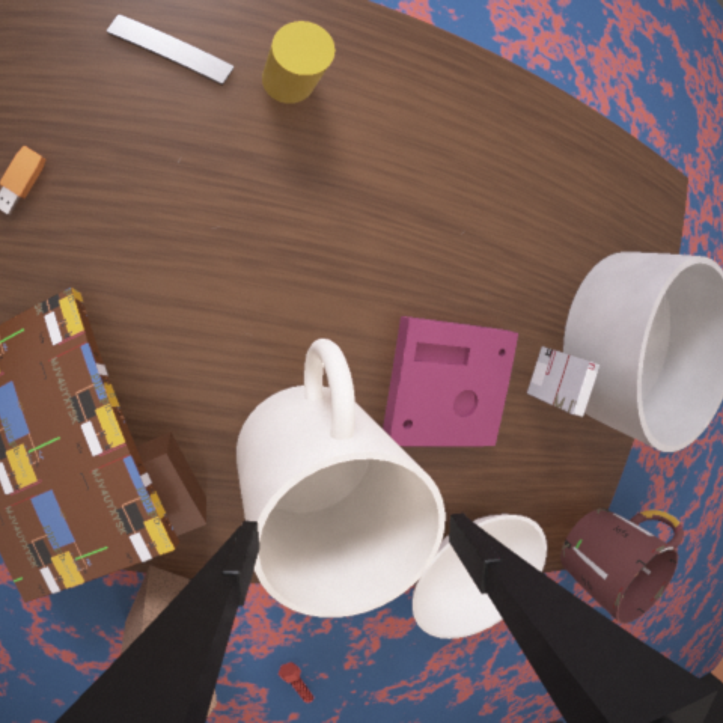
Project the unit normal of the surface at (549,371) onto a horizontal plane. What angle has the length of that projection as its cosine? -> about 0 degrees
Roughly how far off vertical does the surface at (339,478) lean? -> about 90 degrees
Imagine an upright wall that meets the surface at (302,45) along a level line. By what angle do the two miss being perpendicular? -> about 0 degrees
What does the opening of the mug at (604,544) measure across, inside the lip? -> about 7.6 centimeters
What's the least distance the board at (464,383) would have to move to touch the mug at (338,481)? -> about 0.5 centimeters
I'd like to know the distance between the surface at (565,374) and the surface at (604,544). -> about 17.3 centimeters
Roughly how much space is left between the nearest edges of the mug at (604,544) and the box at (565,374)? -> about 14.8 centimeters
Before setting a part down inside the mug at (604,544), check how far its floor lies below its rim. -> about 8.5 centimeters
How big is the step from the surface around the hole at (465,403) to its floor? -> about 0.4 centimeters
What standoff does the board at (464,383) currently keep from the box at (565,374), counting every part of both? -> about 2.9 centimeters
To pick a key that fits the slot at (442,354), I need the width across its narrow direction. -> about 1.2 centimeters
